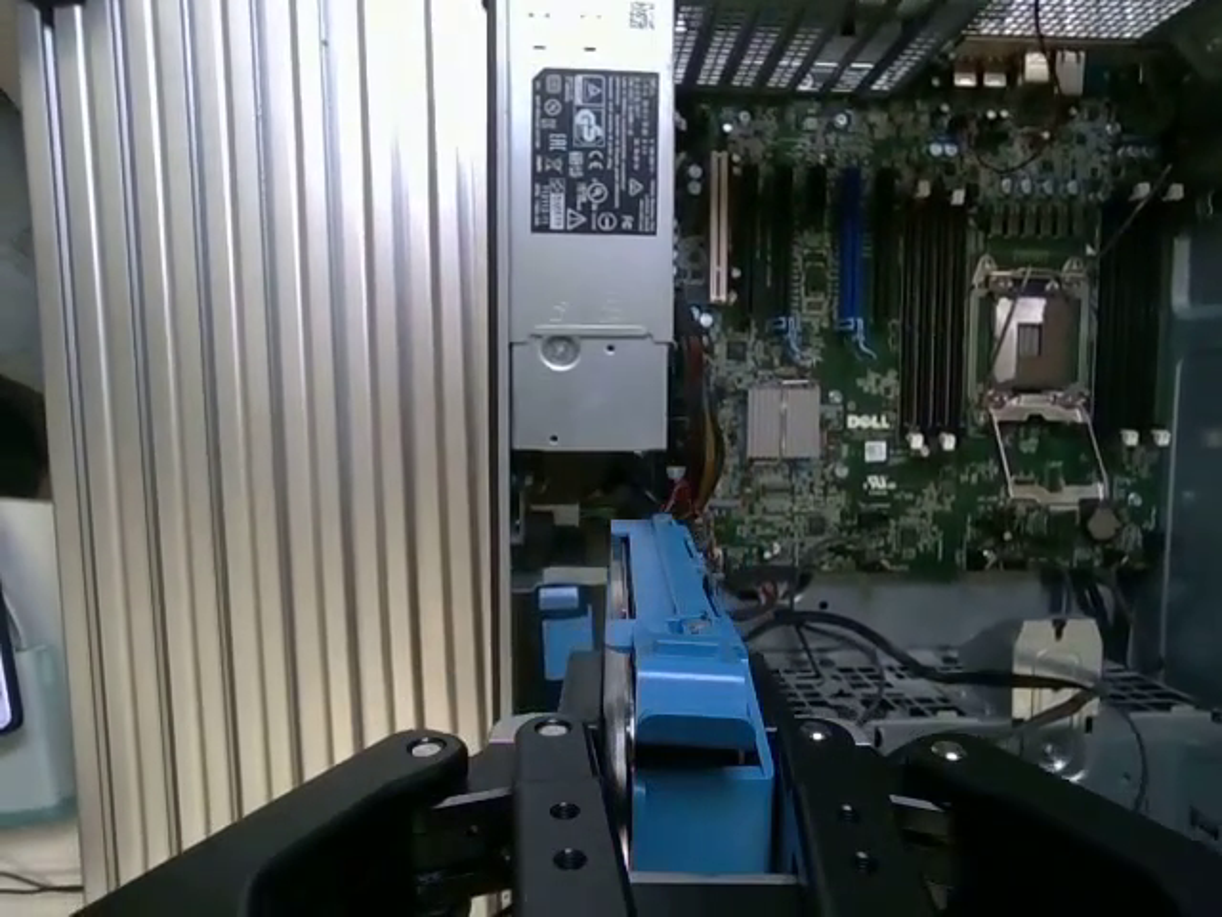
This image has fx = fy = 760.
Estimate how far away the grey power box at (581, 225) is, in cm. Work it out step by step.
Real size ≈ 6.9 cm
Opposite edges: (499, 225), (671, 225)
Size in the image = 671 − 499 = 172 px
Distance = focal length × real size / size in the image = 760 × 6.9 / 172 = 30.5 cm
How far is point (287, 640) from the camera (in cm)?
48.3
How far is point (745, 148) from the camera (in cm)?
44.8
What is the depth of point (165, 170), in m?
0.46
